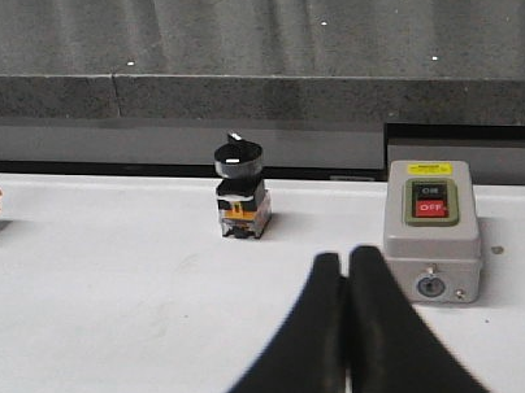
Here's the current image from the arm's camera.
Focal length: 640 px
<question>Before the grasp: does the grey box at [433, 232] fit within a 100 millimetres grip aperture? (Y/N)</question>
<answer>Y</answer>
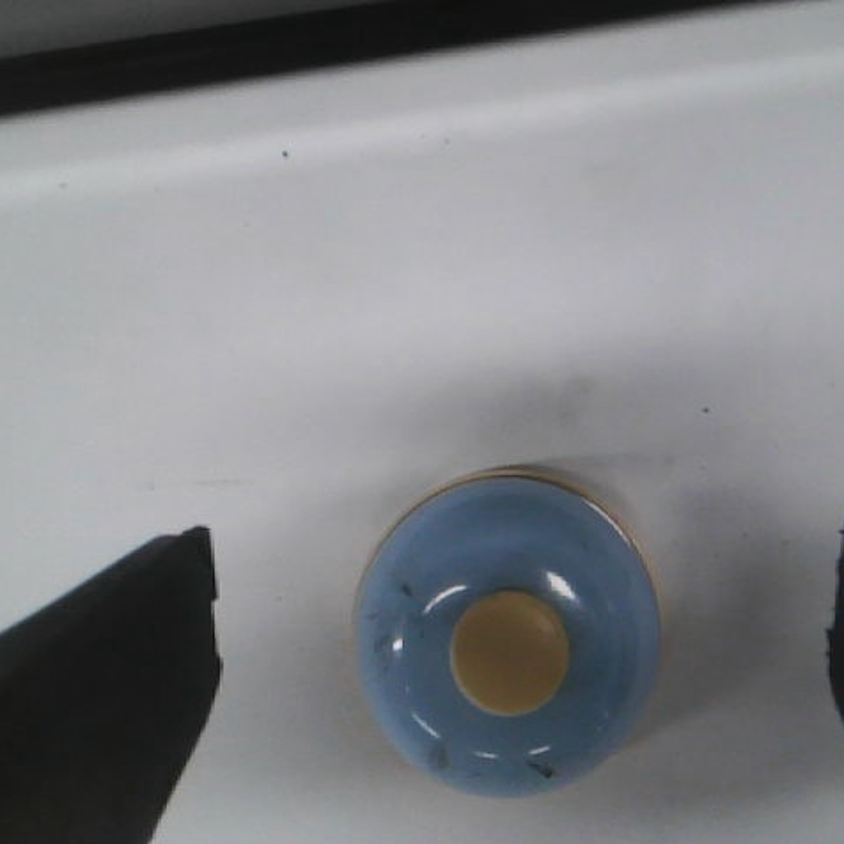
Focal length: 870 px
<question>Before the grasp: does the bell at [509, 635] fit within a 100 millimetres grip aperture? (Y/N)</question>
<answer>Y</answer>
